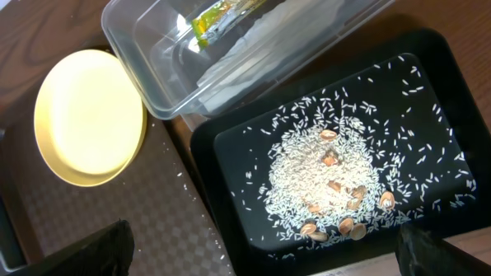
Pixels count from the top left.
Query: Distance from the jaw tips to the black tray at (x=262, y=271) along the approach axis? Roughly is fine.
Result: 0.15 m
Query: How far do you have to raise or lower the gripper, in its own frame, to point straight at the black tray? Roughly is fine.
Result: 0.19 m down
